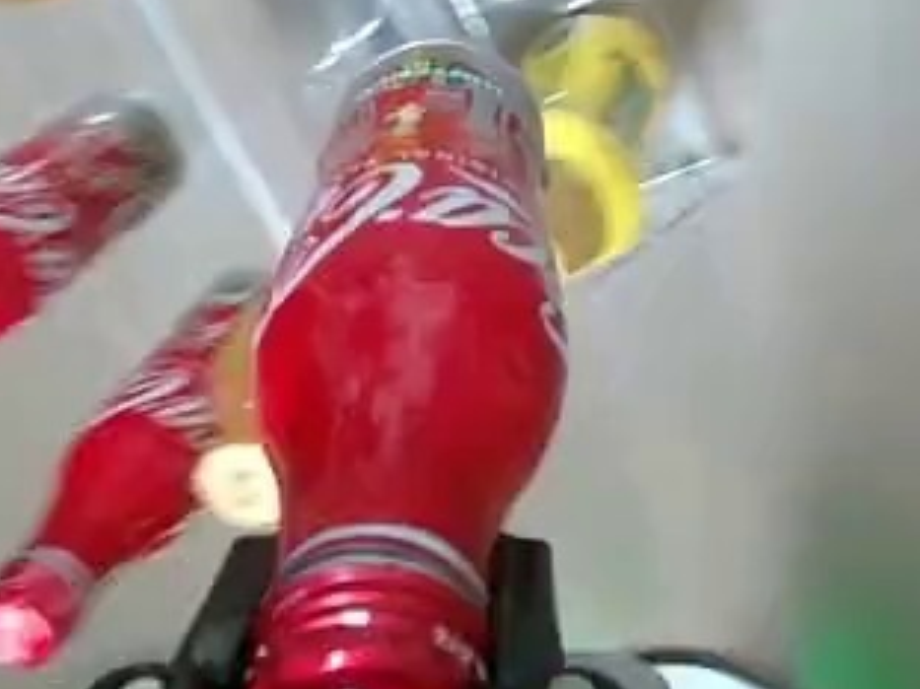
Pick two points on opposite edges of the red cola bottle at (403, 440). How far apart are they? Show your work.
True size ≈ 4.2 cm
Edges: (267, 436), (545, 445)
Size in the image = √((545 - 267)² + (445 - 436)²) = 278 px
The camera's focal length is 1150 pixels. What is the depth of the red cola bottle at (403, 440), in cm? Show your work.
Distance = focal length · true size / size in the image = 1150 · 4.2 / 278 = 17.4 cm
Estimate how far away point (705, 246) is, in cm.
58.9
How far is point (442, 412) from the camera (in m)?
0.161
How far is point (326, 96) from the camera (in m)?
0.606
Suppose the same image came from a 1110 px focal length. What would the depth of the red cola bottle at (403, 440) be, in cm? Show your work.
Distance = focal length · true size / size in the image = 1110 · 4.2 / 278 = 16.8 cm
